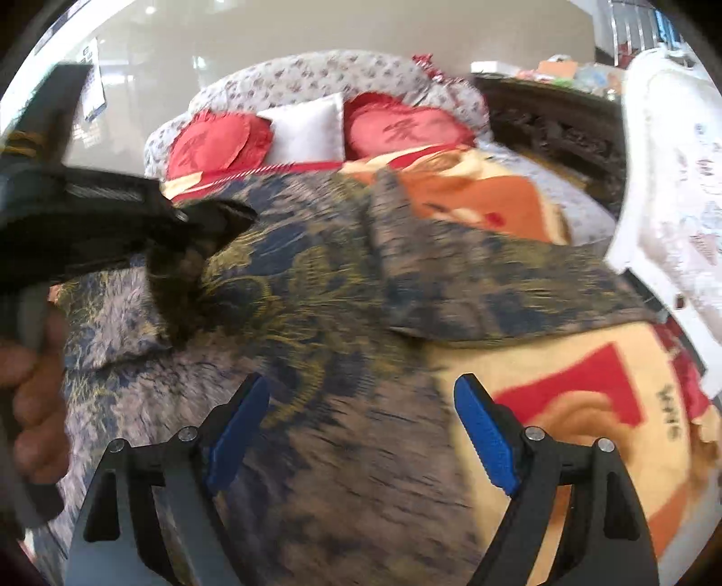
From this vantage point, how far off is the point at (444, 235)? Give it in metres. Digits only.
0.265
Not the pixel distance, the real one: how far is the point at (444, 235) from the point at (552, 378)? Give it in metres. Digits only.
0.170
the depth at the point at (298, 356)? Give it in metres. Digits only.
0.189
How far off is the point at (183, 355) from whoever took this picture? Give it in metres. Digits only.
0.191
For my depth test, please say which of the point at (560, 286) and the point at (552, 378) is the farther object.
point at (560, 286)
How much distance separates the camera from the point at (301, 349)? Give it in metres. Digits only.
0.193
